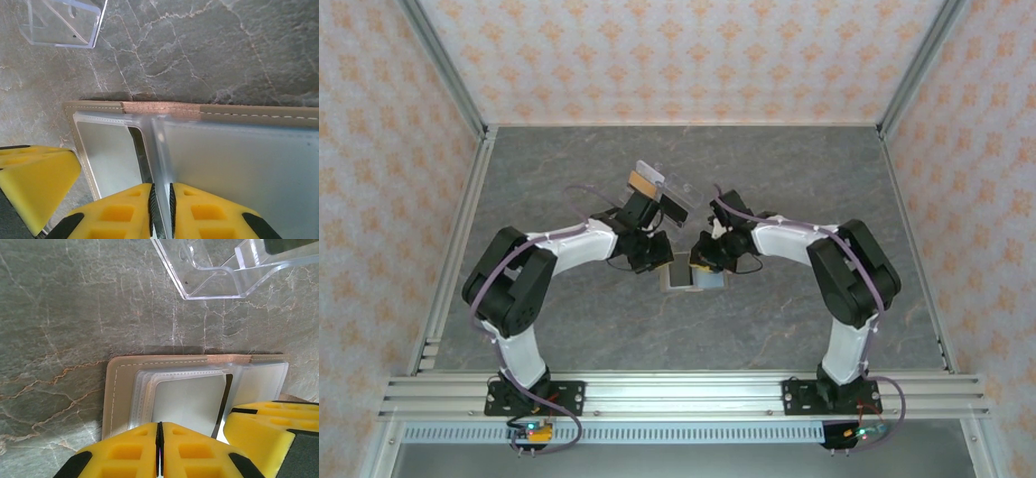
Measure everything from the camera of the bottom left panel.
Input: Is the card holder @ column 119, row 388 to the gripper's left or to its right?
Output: left
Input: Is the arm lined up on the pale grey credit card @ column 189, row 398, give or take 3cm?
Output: Yes.
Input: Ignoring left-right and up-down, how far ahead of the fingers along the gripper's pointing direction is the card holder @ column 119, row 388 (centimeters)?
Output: 0.8
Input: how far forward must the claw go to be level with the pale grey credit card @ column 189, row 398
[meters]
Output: 0.022
